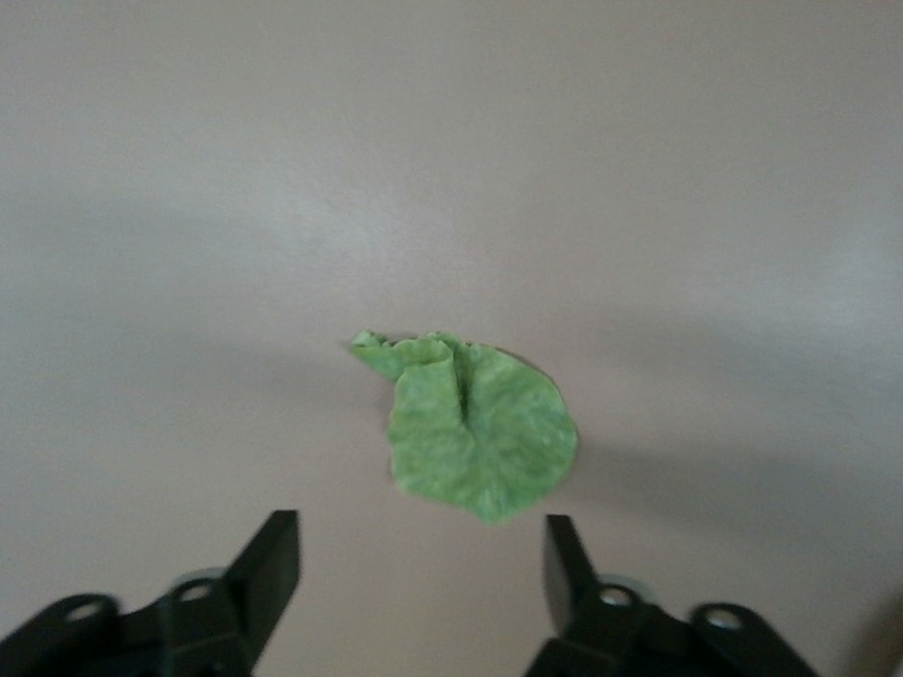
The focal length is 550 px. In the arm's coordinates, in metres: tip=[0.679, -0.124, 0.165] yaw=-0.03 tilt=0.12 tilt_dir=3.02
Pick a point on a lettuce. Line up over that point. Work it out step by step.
Lettuce: at (479, 437)
Spot straight below the gripper: (473, 427)
Error right in the image ≈ 0.003 m
Error up in the image ≈ -0.007 m
Image right, in the arm's axes = (cos(yaw), sin(yaw)) = (cos(-0.03), sin(-0.03)) = (1.000, -0.030)
Image up, in the arm's axes = (-sin(yaw), cos(yaw)) = (0.030, 1.000)
Move = error right × image right + error up × image up = 0.003 × (1.000, -0.030) + (-0.007) × (0.030, 1.000) = (0.003, -0.007) m
Goal = tip + move = (0.679, -0.124) + (0.003, -0.007) = (0.682, -0.131) m
Length of the move = √(0.003² + (-0.007)²) = 0.008 m
Lined up before the move (within 0.02 m)? 0.008 < 0.02, so yes
